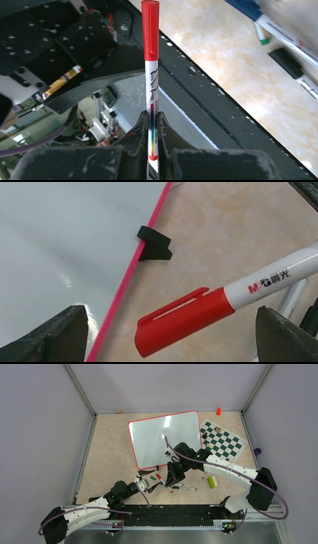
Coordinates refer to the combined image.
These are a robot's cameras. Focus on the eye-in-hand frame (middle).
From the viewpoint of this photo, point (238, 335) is 29.9 cm away.
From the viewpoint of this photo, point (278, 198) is 38.4 cm away.
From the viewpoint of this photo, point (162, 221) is 41.9 cm away.
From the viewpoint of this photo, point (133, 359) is 31.6 cm away.
